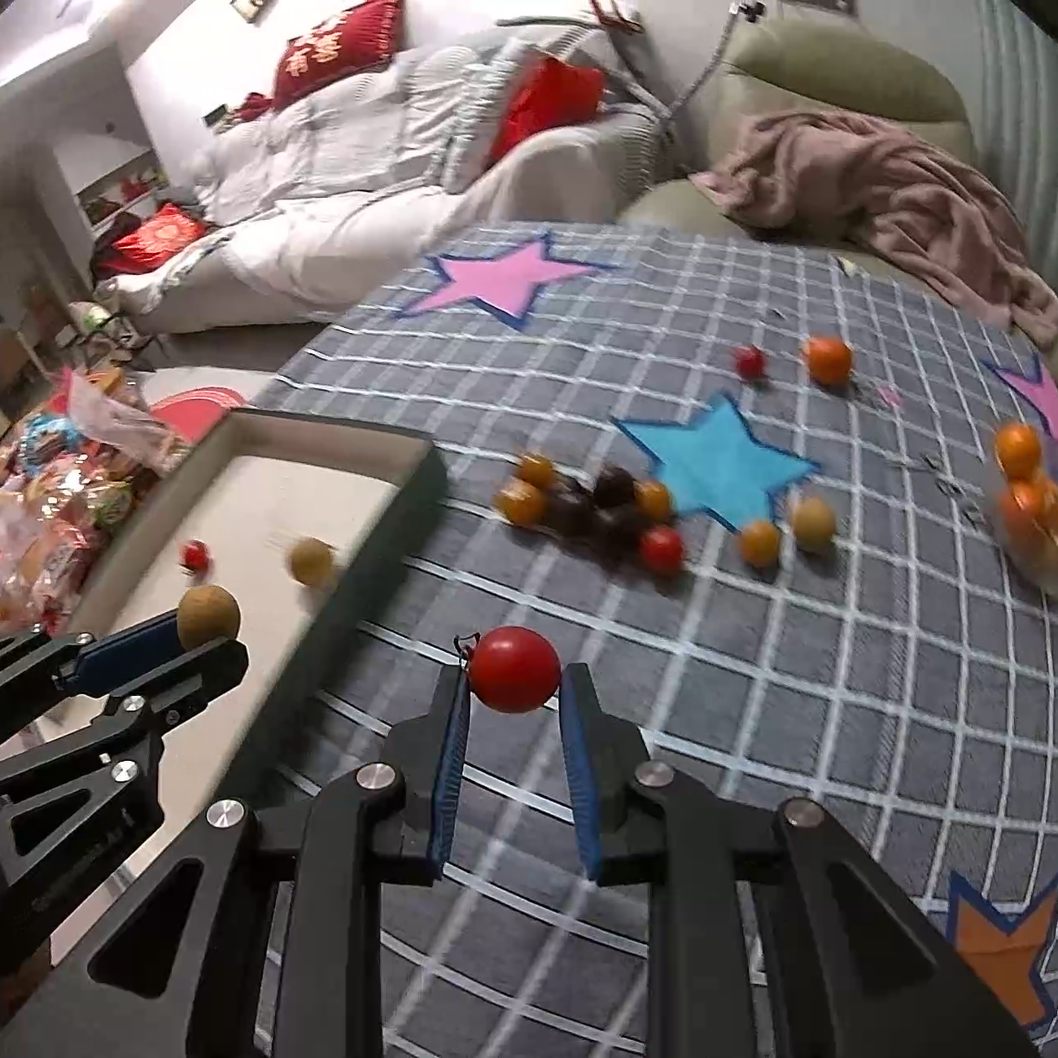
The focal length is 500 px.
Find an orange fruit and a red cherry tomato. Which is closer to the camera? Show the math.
Orange fruit: pixel (828, 358), depth ≈ 27.4 cm
Red cherry tomato: pixel (512, 666), depth ≈ 11.4 cm
Depths: 11.4 < 27.4
Answer: red cherry tomato
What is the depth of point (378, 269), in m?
1.075
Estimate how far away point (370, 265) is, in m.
1.071
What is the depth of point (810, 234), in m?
0.628
